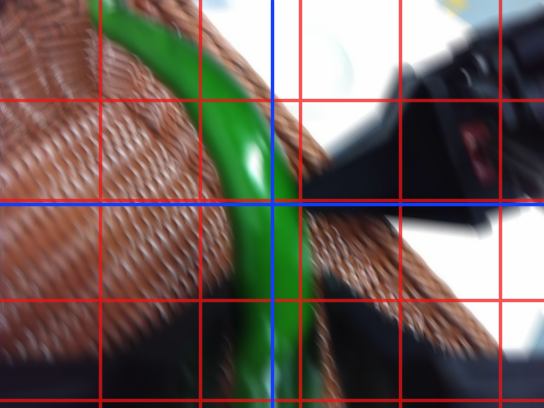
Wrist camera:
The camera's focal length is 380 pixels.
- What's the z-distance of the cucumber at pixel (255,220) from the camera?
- Estimated at 10.5 centimetres.
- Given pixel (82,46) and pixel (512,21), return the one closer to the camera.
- Pixel (512,21) is closest.
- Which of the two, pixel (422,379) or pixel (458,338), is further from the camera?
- My answer is pixel (458,338).
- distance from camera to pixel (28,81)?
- It's roughly 20.6 centimetres from the lens.
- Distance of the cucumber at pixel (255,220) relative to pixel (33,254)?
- ~16.3 centimetres
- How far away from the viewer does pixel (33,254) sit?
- The depth is 20.8 centimetres.
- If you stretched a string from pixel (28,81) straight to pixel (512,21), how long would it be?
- Roughly 22.4 centimetres in a straight line.
